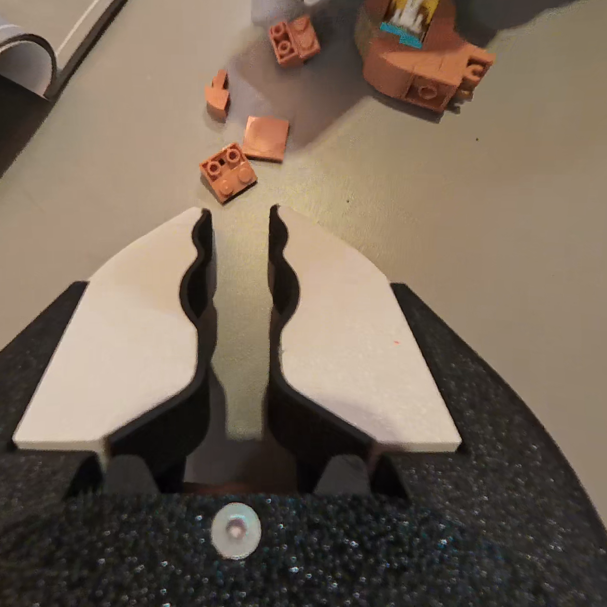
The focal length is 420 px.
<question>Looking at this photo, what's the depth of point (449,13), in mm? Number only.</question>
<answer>143</answer>
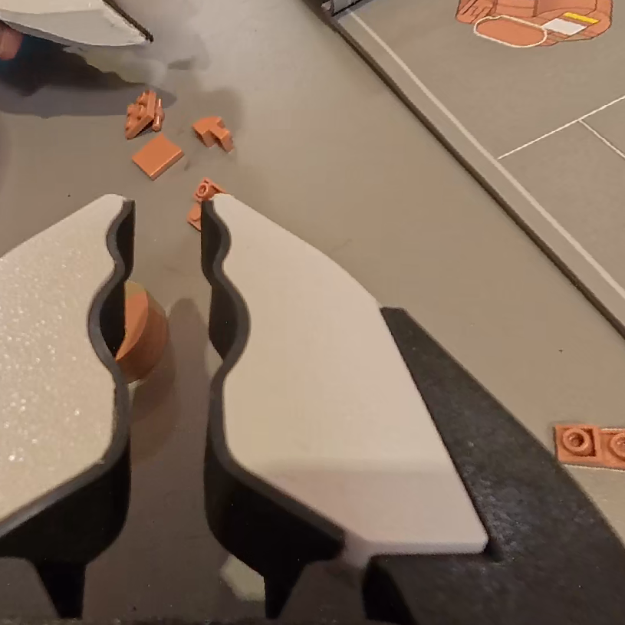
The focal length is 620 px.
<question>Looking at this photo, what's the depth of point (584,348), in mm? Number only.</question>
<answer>166</answer>
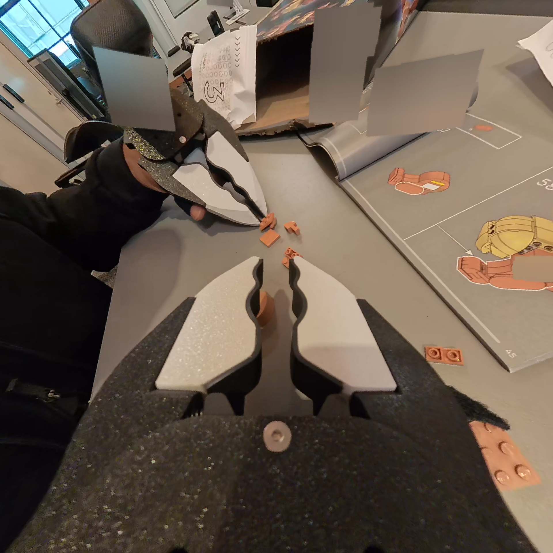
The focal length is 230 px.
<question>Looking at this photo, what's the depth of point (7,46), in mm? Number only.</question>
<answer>2576</answer>
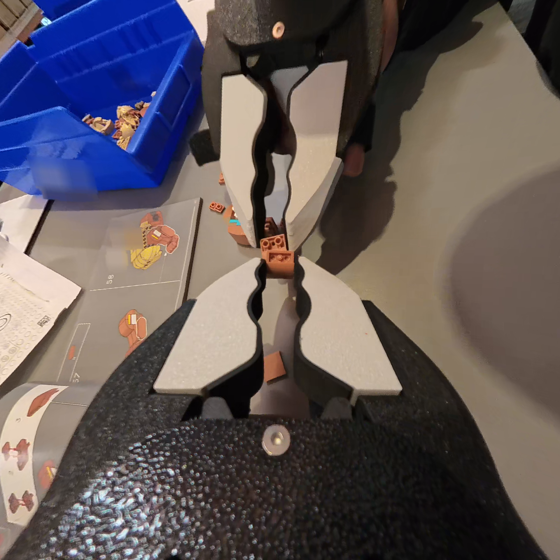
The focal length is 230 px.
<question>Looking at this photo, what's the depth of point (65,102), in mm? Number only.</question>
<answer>401</answer>
